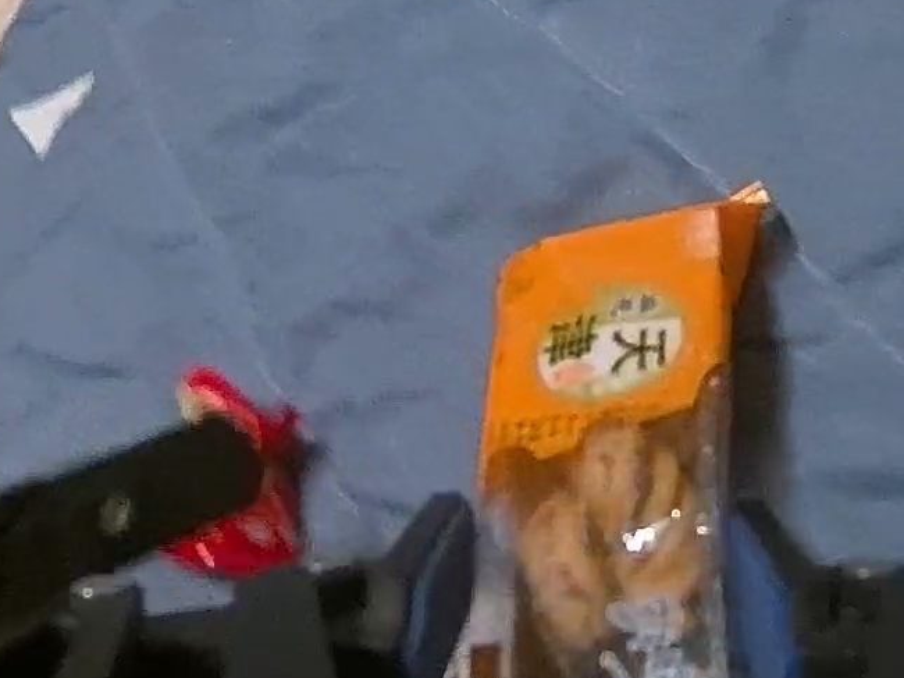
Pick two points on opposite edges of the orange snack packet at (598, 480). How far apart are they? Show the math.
True span ≈ 3.4 cm
Edge pixels: (480, 472), (726, 490)
Apparent span = √((726 − 480)² + (490 − 472)²) = 247 px
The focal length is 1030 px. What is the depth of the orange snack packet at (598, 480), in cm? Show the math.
Distance from the camera = focal length × true span / apparent span = 1030 × 3.4 / 247 = 14.2 cm
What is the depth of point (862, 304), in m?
0.20
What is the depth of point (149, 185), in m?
0.30
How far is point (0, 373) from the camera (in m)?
0.28
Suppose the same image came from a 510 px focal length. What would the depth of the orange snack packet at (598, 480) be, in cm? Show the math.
Distance from the camera = focal length × true span / apparent span = 510 × 3.4 / 247 = 7.0 cm
